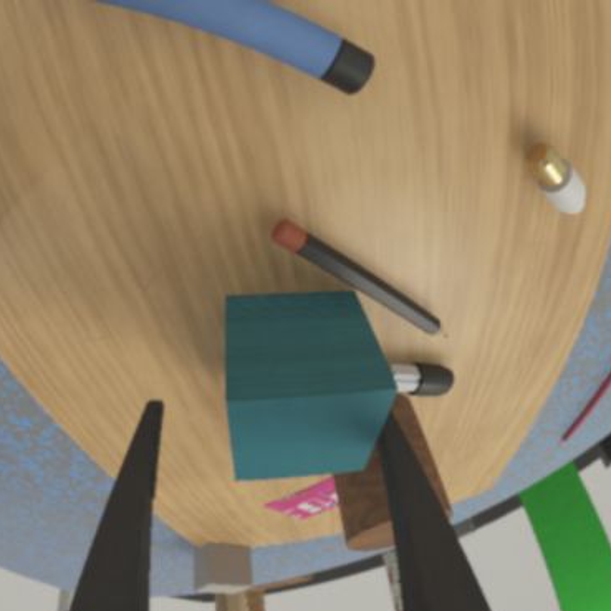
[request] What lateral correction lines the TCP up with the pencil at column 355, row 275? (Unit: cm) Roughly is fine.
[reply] 3 to the right
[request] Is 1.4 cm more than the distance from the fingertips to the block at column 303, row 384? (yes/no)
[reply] No.
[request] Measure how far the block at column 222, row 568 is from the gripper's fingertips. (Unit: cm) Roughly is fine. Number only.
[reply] 28
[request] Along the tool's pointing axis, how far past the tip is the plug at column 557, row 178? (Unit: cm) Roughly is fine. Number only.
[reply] 3
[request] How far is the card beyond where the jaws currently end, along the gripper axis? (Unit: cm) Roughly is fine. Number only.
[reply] 1
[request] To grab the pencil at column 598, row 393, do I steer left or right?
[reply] right
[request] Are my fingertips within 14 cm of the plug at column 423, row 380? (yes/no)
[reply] Yes.
